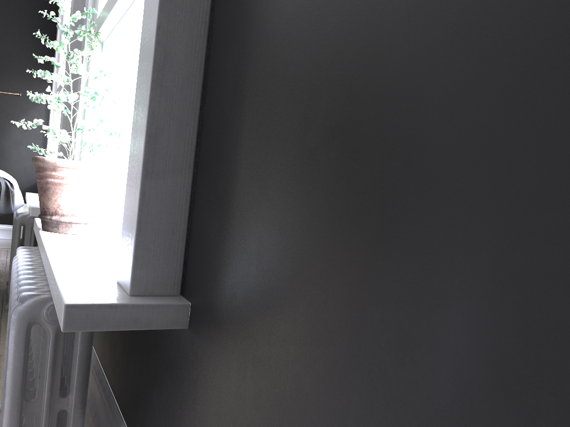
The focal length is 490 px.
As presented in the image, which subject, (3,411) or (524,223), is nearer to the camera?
(524,223)

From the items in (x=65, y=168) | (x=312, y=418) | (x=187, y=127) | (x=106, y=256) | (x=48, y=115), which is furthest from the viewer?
(x=48, y=115)

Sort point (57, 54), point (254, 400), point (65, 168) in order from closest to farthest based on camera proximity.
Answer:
1. point (254, 400)
2. point (65, 168)
3. point (57, 54)

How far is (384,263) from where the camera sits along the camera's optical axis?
2.05 feet

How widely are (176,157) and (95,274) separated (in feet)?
1.54

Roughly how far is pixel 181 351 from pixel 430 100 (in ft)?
3.17

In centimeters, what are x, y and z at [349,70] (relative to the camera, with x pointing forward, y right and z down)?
(72, 9, -22)

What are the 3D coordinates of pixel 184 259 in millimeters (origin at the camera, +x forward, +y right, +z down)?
(1328, -270, 97)

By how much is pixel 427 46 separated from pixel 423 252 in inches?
9.6

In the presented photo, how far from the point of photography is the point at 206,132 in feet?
4.11

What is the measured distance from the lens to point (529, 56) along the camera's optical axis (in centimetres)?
47

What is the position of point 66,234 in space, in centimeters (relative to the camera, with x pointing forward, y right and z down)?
(227, -101, 5)

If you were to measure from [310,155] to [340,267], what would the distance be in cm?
20

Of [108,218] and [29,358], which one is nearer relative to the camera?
[29,358]

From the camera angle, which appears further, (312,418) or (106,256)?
(106,256)

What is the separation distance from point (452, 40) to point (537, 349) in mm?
339

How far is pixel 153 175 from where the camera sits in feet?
4.11

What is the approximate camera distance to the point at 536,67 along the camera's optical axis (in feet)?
1.50

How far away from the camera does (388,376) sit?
23.7 inches

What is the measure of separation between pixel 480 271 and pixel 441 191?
10cm

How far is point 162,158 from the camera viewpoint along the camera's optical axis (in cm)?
126

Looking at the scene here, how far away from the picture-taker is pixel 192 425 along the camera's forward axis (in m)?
1.18

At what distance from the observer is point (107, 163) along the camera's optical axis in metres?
2.79
